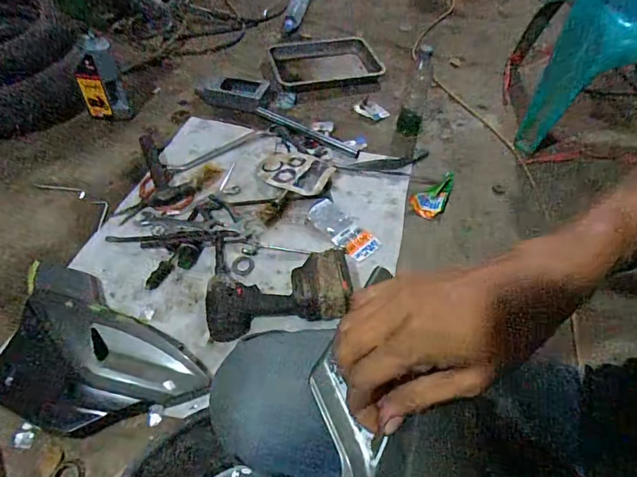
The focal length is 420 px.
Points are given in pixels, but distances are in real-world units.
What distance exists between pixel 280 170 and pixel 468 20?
42.11 inches

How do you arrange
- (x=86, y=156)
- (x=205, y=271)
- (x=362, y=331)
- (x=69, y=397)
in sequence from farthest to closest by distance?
(x=86, y=156), (x=205, y=271), (x=69, y=397), (x=362, y=331)

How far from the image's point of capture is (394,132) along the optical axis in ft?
3.916

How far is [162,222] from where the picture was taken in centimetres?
90.9

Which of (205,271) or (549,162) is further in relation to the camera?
(549,162)

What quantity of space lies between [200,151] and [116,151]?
212mm

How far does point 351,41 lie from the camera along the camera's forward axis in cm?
141.6

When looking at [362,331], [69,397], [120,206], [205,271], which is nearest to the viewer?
[362,331]

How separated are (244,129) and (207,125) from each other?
11.2cm

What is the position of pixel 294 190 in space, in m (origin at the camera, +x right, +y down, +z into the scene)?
(-0.057, -0.112, 0.976)

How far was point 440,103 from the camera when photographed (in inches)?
51.12

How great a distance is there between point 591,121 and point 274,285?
0.961m

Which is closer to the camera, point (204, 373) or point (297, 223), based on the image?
point (204, 373)

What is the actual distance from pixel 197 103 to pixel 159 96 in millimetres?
107

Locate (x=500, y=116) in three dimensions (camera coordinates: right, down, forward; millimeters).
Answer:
(577, -387, 1319)

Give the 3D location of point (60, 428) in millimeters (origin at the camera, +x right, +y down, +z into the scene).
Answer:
(-379, 279, 612)

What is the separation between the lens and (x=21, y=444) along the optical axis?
0.634m

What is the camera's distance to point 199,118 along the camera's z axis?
3.845 ft

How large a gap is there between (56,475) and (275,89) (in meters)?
1.094

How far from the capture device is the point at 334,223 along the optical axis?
3.053 ft

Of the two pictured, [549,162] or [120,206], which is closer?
[120,206]

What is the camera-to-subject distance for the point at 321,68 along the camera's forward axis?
1.487 meters

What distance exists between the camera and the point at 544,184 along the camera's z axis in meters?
1.080
